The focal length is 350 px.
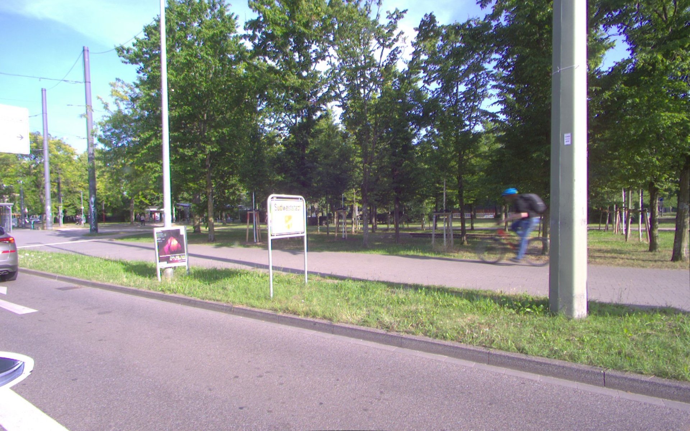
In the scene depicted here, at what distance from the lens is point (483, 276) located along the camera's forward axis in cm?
744

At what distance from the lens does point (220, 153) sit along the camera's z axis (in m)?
18.2

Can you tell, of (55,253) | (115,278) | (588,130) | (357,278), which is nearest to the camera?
(588,130)

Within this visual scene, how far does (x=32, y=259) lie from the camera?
40.8ft

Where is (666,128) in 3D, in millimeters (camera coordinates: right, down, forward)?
(6670, -1879, 7337)

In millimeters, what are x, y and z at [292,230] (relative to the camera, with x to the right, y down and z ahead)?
(-976, 153, 6529)

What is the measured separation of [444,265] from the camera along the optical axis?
8723 millimetres

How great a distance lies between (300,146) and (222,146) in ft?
16.0

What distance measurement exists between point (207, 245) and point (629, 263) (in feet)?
48.4

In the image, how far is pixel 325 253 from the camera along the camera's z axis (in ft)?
38.2

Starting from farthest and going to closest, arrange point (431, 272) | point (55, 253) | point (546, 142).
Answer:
point (55, 253) → point (546, 142) → point (431, 272)

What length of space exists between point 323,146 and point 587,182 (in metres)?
8.92

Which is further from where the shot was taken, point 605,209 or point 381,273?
point 605,209

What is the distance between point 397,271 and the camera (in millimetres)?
8179

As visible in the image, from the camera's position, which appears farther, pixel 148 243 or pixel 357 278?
pixel 148 243

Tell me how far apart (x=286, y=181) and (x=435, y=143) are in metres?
5.56

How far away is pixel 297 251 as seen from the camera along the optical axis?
12214mm

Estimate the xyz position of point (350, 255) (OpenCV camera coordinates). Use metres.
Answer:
(0.16, 1.00, 10.98)

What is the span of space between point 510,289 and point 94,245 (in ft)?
60.1

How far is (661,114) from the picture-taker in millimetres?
7014

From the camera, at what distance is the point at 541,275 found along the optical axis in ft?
24.1

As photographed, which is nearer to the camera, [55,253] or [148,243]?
[55,253]

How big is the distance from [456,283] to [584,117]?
11.4 ft
